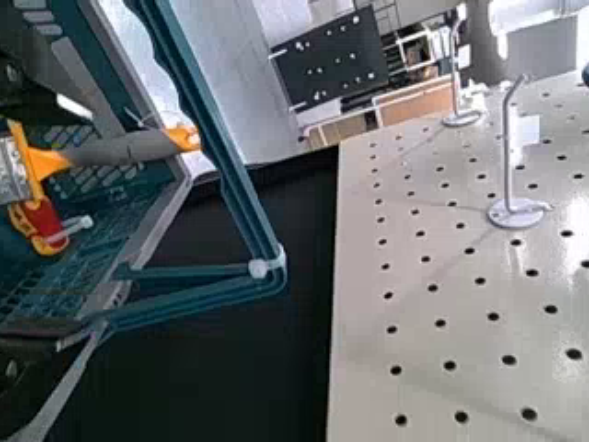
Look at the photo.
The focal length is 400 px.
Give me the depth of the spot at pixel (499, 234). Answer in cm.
Approximately 28.6 centimeters
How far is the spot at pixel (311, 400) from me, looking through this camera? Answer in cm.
Approximately 25.2 centimeters
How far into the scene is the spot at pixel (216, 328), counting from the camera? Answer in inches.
Approximately 13.2 inches
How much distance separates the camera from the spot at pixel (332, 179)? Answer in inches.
Approximately 18.9 inches
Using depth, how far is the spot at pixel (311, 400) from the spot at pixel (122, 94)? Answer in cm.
Approximately 26.2 centimeters
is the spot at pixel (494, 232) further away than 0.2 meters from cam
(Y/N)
Y
